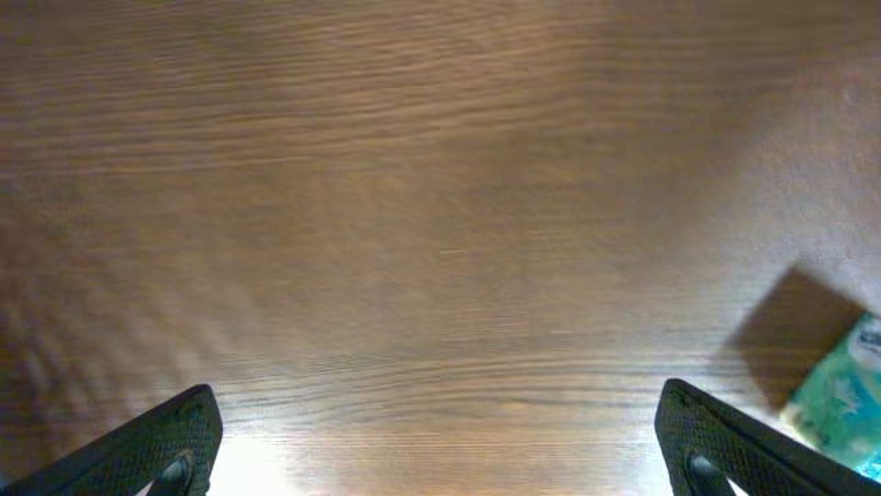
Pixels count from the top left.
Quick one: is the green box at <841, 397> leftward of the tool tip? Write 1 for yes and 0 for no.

0

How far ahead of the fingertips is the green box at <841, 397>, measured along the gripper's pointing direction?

Around 101 mm.

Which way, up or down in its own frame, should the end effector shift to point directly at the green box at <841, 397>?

Down.

